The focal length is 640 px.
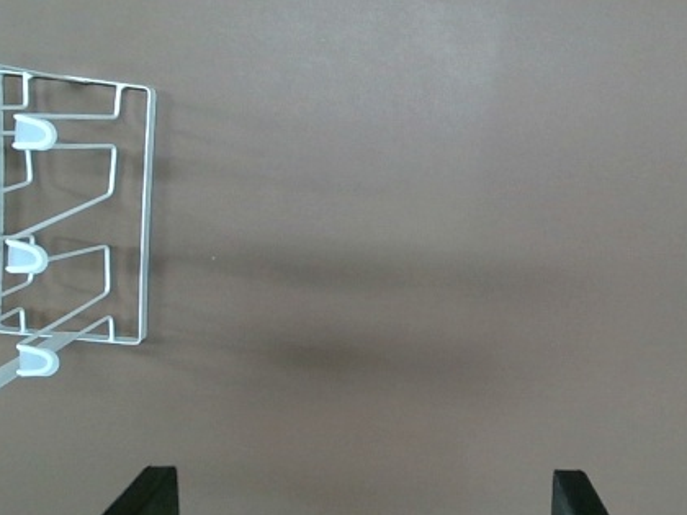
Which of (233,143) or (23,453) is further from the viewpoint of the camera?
(23,453)

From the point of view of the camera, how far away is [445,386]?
1.929 ft

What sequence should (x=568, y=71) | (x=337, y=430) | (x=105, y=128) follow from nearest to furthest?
(x=568, y=71) → (x=105, y=128) → (x=337, y=430)

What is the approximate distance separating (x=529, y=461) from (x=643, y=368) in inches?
5.53

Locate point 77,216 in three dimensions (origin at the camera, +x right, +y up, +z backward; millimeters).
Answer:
(-231, 36, -580)

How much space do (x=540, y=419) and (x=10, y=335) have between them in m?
0.492

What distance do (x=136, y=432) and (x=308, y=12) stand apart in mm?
413

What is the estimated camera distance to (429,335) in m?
0.579

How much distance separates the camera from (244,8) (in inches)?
21.05

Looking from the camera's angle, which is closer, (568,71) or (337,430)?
(568,71)

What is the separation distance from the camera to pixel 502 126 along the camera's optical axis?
53.8cm

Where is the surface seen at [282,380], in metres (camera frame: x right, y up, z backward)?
(-0.055, -0.113, -0.598)

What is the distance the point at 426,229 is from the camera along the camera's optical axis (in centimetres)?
56.1

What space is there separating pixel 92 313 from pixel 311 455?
0.239 metres

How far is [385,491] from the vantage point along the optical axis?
61.3 centimetres

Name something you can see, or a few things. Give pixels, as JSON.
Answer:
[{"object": "small white wire dish rack", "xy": [71, 228]}]

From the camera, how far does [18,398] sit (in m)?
0.619

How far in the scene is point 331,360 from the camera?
23.25 inches
